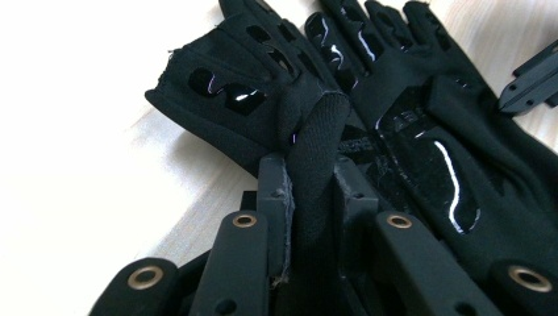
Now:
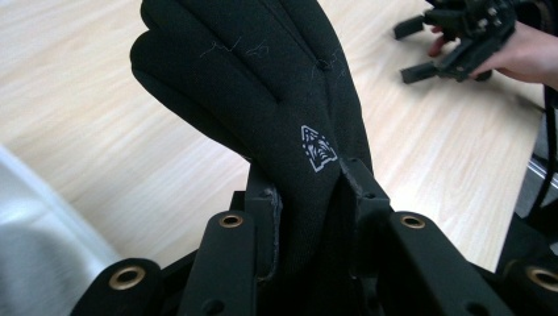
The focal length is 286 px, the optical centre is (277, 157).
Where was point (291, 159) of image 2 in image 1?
moved
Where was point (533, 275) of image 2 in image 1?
on the gripper
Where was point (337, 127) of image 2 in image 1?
moved
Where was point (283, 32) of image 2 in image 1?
moved
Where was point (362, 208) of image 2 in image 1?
on the gripper
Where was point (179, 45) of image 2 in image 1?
moved
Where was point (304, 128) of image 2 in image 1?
moved
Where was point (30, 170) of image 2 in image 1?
out of view
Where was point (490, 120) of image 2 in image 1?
out of view
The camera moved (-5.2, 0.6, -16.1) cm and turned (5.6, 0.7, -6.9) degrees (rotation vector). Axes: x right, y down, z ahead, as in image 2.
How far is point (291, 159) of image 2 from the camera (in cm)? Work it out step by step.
Match in image 1: it moved, so can't triangulate
Estimated depth ≈ 8.6 cm
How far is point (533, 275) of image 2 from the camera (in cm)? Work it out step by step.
Match in image 1: it moves with the camera, so can't triangulate
Estimated depth ≈ 5.9 cm
